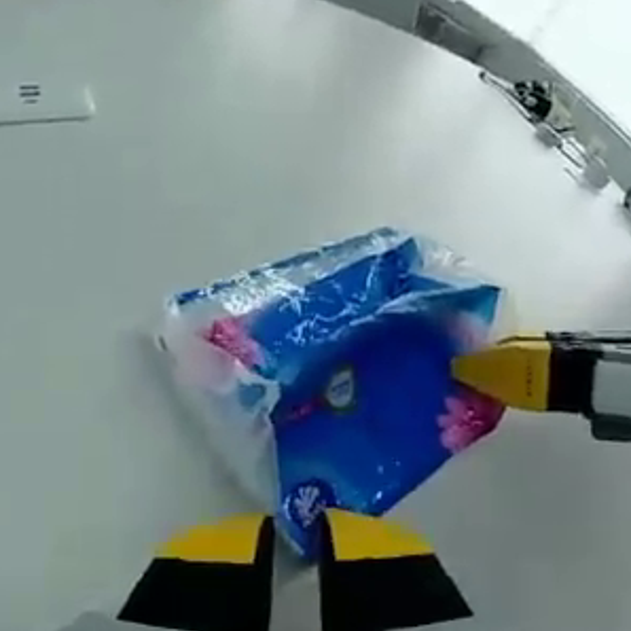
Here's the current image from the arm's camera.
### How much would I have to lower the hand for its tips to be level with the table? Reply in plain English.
To bring its tips level with the table, the hand must descend 0.023 m.

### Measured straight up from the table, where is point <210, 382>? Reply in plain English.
Measured up from the table, point <210, 382> is at 0.018 m.

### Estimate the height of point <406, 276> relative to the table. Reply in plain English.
Relative to the table, the height of point <406, 276> is 0.029 m.

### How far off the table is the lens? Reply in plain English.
The lens's height over the table is 0.141 m.

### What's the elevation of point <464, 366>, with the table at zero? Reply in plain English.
Relative to the table, the height of point <464, 366> is 0.027 m.

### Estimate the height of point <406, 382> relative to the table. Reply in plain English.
Relative to the table, the height of point <406, 382> is 0.016 m.

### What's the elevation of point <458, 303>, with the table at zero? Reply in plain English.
Measured up from the table, point <458, 303> is at 0.041 m.

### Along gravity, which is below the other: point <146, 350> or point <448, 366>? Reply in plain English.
Of point <146, 350> and point <448, 366>, point <146, 350> is lower.

